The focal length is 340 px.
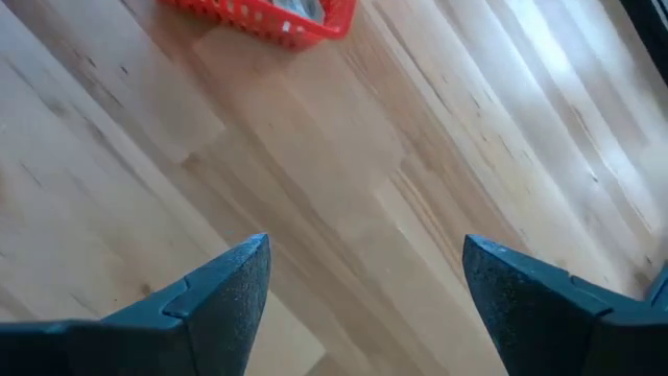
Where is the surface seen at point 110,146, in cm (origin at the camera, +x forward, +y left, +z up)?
(17.8, 12.2, 2.3)

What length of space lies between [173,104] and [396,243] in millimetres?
162

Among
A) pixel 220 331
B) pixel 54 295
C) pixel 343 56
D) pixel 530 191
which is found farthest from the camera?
pixel 530 191

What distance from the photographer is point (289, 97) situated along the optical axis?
0.212 m

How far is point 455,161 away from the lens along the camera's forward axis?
251 millimetres

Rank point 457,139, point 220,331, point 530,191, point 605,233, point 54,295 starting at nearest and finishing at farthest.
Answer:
point 220,331, point 54,295, point 457,139, point 530,191, point 605,233

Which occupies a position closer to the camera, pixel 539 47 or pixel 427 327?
pixel 427 327

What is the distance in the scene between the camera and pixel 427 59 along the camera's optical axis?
247 millimetres

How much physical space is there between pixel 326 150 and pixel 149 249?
0.116 m

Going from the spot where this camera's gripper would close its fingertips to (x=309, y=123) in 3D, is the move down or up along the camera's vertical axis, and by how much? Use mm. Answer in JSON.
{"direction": "up", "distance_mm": 60}

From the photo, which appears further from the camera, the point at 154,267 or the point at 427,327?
the point at 427,327

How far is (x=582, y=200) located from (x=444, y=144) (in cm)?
15.0

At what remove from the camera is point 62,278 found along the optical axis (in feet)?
0.554

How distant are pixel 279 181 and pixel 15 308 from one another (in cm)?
14.3

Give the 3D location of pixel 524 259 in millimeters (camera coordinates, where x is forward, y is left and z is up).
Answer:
(86, -47, -18)

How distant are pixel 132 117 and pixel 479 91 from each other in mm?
237

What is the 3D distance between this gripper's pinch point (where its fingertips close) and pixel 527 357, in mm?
50

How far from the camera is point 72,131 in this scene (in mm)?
173

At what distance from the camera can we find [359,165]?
0.225 m

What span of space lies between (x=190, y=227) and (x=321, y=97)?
112mm

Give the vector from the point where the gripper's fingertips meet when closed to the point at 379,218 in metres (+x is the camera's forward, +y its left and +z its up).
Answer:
(0.119, -0.016, -0.001)

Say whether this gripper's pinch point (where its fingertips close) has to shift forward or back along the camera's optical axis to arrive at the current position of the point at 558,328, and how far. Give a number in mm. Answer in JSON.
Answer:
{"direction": "back", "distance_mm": 42}

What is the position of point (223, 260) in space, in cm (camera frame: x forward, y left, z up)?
(8.5, 2.9, -1.8)

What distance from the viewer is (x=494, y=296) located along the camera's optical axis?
8.9 cm

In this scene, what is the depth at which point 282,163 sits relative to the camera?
0.683ft

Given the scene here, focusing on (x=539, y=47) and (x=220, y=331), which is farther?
(x=539, y=47)

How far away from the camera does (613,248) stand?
30.5 cm
